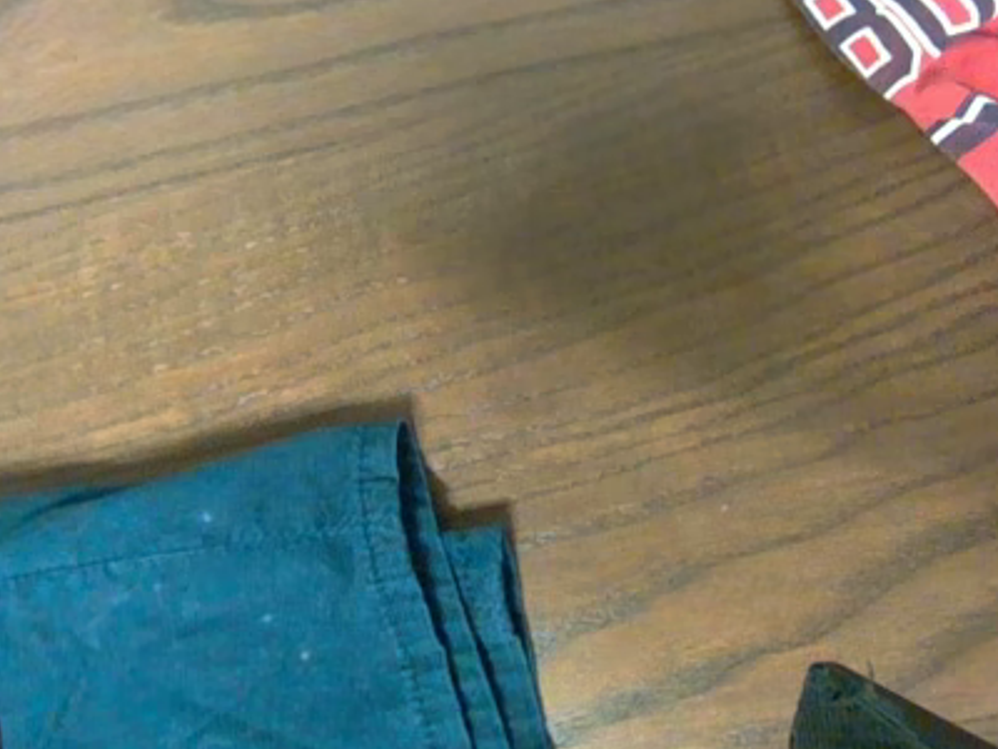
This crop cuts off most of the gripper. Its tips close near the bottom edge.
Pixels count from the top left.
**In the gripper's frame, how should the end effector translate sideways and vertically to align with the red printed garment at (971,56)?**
5.6 inches right, 2.9 inches up

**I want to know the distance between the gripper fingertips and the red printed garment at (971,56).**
8.6 inches

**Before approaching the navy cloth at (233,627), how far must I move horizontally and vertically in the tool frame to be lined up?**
1.8 inches left, 3.1 inches down

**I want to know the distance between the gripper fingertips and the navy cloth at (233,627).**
6.0 inches

